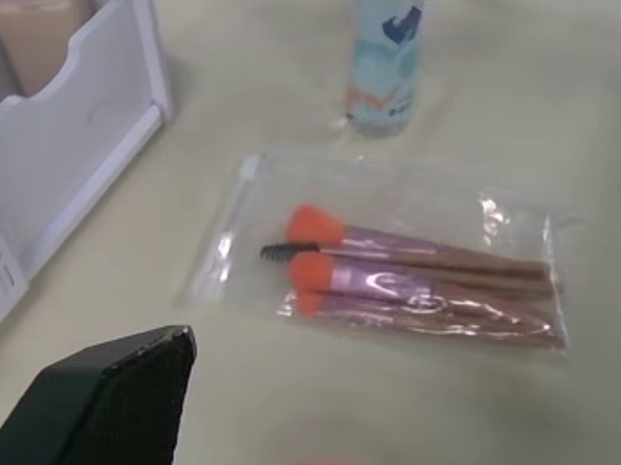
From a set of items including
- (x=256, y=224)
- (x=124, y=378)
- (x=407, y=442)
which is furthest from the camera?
(x=256, y=224)

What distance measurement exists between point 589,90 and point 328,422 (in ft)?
0.777

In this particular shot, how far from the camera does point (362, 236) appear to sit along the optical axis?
0.297 meters

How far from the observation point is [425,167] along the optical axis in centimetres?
33.3

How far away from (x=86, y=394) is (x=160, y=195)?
0.857 ft

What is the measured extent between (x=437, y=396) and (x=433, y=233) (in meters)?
0.081

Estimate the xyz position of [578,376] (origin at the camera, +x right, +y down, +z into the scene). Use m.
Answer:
(0.100, 0.053, 0.252)

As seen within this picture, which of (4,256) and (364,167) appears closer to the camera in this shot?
(4,256)

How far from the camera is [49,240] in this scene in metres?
0.287

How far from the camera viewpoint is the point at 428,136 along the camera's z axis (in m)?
0.348

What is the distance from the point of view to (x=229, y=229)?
0.311 metres

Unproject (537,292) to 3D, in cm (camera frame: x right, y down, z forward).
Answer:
(9.2, 2.4, 27.7)

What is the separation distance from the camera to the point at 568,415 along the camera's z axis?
241 millimetres

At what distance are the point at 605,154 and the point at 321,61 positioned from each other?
6.20 inches

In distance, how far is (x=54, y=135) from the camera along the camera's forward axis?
0.282 meters

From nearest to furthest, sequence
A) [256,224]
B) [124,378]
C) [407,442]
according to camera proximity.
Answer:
[124,378]
[407,442]
[256,224]

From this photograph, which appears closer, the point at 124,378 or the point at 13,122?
the point at 124,378

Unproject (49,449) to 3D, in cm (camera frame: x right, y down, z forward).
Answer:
(-2.4, 2.0, 6.5)

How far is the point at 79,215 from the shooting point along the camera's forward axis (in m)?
0.300

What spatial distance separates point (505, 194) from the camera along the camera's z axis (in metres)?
0.319

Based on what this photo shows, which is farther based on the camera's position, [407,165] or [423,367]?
[407,165]

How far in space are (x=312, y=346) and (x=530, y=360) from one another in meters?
0.083

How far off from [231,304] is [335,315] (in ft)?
0.138
